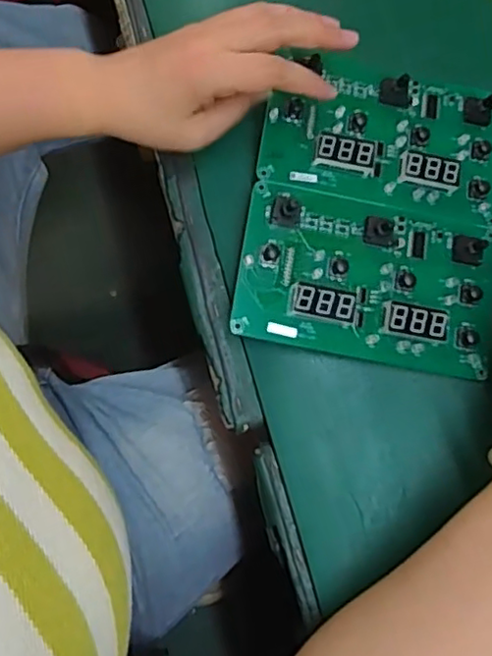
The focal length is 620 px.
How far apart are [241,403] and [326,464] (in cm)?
6.5

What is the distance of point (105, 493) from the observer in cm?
30.1

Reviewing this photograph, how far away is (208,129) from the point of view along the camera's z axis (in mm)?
373

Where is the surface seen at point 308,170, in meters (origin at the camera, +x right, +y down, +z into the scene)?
(0.042, -0.106, 0.404)

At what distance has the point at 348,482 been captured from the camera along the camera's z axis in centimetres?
40.5

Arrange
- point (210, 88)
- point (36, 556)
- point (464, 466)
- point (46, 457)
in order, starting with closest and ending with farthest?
1. point (36, 556)
2. point (46, 457)
3. point (210, 88)
4. point (464, 466)

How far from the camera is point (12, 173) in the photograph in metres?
0.591

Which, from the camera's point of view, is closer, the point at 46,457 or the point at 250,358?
the point at 46,457

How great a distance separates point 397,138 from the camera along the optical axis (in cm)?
41.6

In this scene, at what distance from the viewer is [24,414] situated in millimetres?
280

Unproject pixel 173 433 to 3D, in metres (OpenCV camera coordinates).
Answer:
(-0.064, 0.089, 0.560)

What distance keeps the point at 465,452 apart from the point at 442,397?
0.035m

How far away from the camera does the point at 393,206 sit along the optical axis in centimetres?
40.9

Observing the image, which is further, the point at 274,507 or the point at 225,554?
the point at 225,554

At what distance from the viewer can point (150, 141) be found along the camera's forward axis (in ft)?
1.214

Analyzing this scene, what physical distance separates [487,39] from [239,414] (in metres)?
0.331

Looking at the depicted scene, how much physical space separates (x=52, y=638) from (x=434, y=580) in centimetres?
18.9

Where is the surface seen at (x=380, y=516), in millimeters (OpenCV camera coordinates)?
(81, 111, 400)

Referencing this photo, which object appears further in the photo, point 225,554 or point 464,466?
point 225,554

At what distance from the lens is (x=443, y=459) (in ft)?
1.337

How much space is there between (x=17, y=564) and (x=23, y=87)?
24.7 centimetres

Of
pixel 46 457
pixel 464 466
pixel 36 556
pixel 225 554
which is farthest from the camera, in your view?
pixel 225 554

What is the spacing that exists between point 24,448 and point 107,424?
11.22 inches
